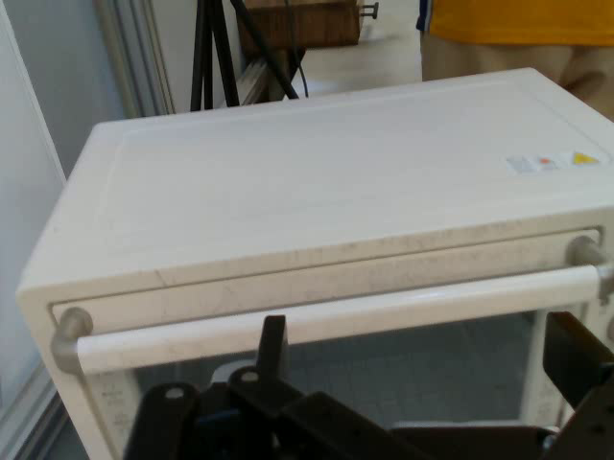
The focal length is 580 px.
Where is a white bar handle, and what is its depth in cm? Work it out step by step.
Location: (154, 345)
Edge pixels: (335, 301), (340, 337)
Span in the image = √((340 - 335)² + (337 - 301)²) = 36 px
Actual span ≈ 2.4 cm
Depth = focal length · actual span / span in the image = 580 · 2.4 / 36 = 38.7 cm
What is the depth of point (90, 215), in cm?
48.1
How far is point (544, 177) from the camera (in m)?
0.459
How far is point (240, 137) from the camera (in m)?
0.595
